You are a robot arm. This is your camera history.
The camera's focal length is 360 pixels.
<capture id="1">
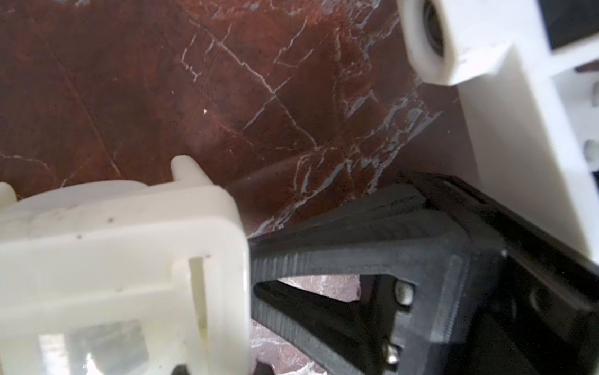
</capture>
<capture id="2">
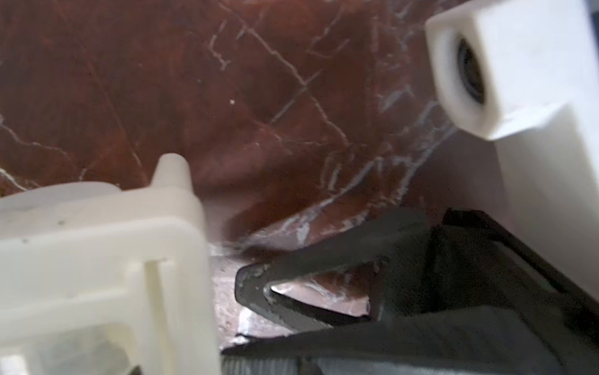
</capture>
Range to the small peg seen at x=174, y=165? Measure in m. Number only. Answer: 0.137
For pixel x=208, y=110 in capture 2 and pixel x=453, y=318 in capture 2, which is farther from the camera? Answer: pixel x=208, y=110 in capture 2
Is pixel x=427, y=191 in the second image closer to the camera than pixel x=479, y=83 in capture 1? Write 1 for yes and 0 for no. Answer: 0
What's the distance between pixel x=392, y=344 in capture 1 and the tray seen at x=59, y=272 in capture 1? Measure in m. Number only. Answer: 0.101
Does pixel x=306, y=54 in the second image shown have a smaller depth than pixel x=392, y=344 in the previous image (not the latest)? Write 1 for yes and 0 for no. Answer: 0
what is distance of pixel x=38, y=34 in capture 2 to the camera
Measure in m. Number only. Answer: 0.112
